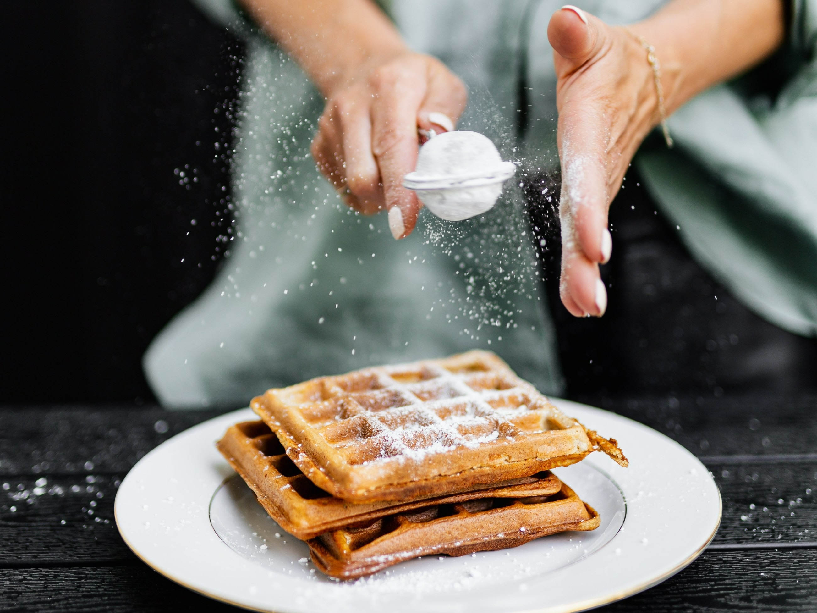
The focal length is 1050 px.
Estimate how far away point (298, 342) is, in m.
0.694
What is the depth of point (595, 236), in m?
0.390
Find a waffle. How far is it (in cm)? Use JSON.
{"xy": [424, 429], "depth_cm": 43.2}
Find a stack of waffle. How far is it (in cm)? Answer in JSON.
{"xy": [414, 462], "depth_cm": 40.1}
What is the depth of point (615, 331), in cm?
75.1
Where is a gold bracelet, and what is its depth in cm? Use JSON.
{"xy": [658, 82], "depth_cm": 51.7}
